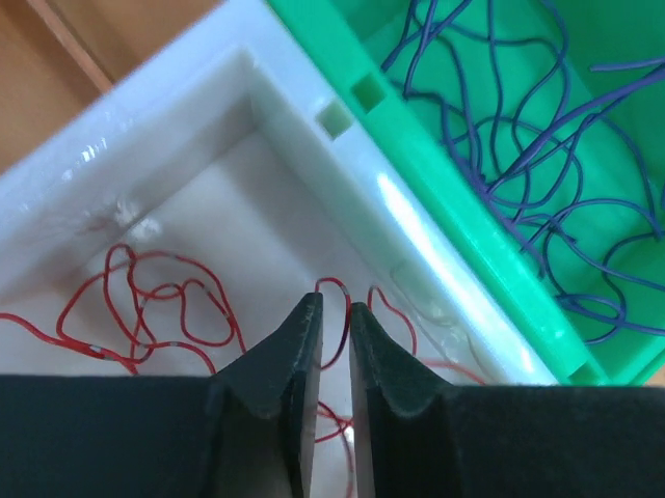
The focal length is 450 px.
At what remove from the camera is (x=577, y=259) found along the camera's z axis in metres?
0.192

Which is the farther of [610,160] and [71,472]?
[610,160]

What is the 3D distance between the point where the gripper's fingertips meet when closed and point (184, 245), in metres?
0.066

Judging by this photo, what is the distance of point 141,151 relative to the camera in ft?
0.353

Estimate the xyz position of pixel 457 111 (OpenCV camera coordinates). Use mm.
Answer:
(51, -56, 182)

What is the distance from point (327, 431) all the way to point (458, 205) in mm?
120

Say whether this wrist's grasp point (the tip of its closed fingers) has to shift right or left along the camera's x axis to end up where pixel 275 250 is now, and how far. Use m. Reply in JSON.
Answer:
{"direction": "left", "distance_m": 0.023}

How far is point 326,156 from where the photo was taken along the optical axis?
10.6cm

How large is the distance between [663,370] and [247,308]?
0.194 meters

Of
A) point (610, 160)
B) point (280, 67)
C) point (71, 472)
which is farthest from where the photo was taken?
point (610, 160)

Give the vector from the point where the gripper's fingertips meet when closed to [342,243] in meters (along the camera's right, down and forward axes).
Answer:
(0.003, -0.022, 0.030)

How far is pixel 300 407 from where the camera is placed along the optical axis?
81mm

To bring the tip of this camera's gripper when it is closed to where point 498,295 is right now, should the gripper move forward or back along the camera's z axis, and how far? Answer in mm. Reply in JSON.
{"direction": "back", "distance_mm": 39}

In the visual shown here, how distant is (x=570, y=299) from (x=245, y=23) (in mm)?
156

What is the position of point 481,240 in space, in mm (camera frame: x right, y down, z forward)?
(36, -2, 107)

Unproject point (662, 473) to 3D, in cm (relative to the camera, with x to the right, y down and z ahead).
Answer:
(2.3, 1.6, 3.0)

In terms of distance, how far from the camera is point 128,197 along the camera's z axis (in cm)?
13.0

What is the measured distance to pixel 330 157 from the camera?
4.12 inches

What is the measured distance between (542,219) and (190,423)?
0.616ft

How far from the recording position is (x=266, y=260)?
0.582 ft

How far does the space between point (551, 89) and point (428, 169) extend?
4.52 inches

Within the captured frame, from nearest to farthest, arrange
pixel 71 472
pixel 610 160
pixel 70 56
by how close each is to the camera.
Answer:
pixel 71 472 → pixel 70 56 → pixel 610 160

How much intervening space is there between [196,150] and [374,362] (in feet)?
0.293

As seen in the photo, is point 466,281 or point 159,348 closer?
point 466,281

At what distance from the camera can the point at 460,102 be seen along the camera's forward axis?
0.599 ft

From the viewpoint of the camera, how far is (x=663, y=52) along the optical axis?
154 millimetres

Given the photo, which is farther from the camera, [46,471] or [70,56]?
[70,56]
